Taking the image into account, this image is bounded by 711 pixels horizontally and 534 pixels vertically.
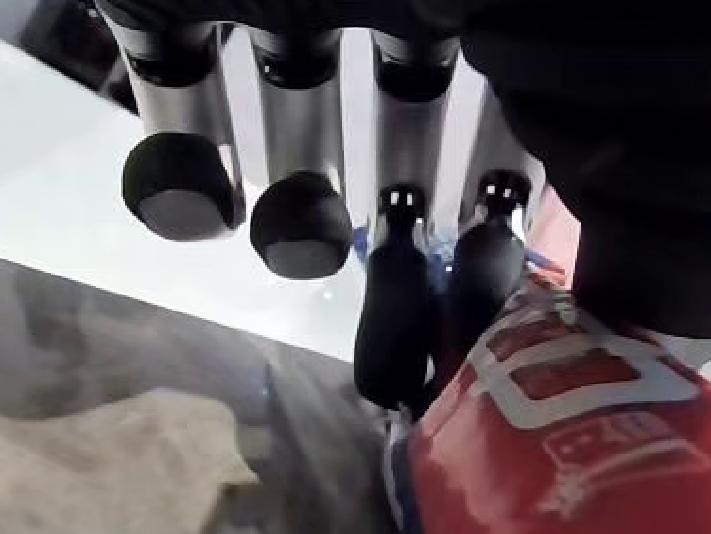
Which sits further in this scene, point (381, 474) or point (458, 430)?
point (381, 474)

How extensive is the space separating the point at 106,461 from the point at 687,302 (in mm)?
72

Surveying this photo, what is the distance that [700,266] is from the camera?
0.06 metres

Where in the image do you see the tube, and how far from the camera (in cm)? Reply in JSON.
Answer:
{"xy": [621, 531], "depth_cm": 5.1}

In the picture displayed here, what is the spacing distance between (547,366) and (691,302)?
0.02 meters

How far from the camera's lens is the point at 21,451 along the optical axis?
0.06 metres

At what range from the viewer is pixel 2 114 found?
330 millimetres

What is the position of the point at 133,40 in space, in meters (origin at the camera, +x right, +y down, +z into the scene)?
(-0.033, -0.033, 0.088)

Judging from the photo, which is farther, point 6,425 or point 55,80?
point 55,80

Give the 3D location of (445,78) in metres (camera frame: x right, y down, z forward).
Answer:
(0.018, -0.036, 0.115)

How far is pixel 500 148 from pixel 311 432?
0.07m

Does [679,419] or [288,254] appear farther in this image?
[288,254]

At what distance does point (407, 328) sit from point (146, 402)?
0.157 ft

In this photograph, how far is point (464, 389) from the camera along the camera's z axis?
8.6cm

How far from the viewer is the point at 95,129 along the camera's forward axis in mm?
367

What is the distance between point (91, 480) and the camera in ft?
0.20

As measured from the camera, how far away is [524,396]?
73 mm

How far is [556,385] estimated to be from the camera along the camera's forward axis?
0.07 meters
